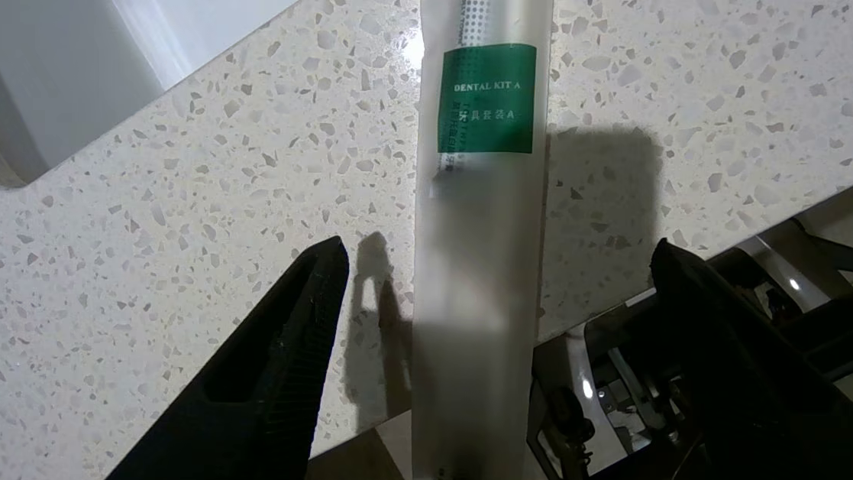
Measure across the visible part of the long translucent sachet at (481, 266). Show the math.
Real size ≈ 3.7 cm
Edges: (414, 264), (540, 268)
Size in pixels = √((540 − 414)² + (268 − 264)²) = 126 px
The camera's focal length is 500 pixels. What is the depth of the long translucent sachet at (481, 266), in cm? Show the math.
Depth = focal length × real size / size in pixels = 500 × 3.7 / 126 = 14.7 cm
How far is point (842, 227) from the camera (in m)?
0.921
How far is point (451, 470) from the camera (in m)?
0.096
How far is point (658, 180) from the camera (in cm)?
14.5
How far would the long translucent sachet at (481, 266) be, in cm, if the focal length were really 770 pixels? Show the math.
Depth = focal length × real size / size in pixels = 770 × 3.7 / 126 = 22.6 cm
